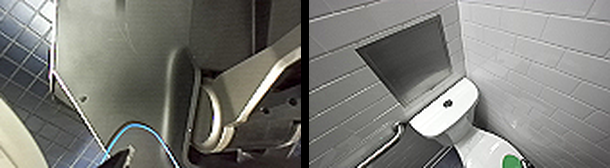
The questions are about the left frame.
- the spot at (31, 114) depth: 53.7 centimeters.
- camera depth of the spot at (41, 70): 52.3 centimeters.
- camera range to the spot at (131, 41): 29.2 centimeters.
- depth reading for the dark tiled floor @ (22, 56): 50.0 centimeters.
- the spot at (4, 53) depth estimate: 48.6 centimeters.
- the spot at (93, 111) camera range: 27.8 centimeters.
- the spot at (120, 105) depth: 29.1 centimeters.
- the spot at (199, 20) distance to camera: 36.5 centimeters.
